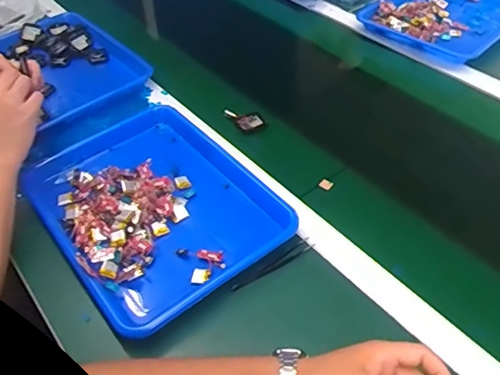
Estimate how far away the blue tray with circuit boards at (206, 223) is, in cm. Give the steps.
Edges: (108, 323), (287, 204)
Real span across the line of sight ≈ 28.0 cm
Apparent span = √((287 - 108)² + (323 - 204)²) = 215 px
Focal length ≈ 500 px
Distance = focal length · real span / apparent span = 500 · 28.0 / 215 = 65.1 cm
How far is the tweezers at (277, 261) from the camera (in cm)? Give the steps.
Edges: (230, 290), (308, 241)
Real span across the line of sight ≈ 11.2 cm
Apparent span = √((308 - 230)² + (290 - 241)²) = 92 px
Distance = focal length · real span / apparent span = 500 · 11.2 / 92 = 60.9 cm
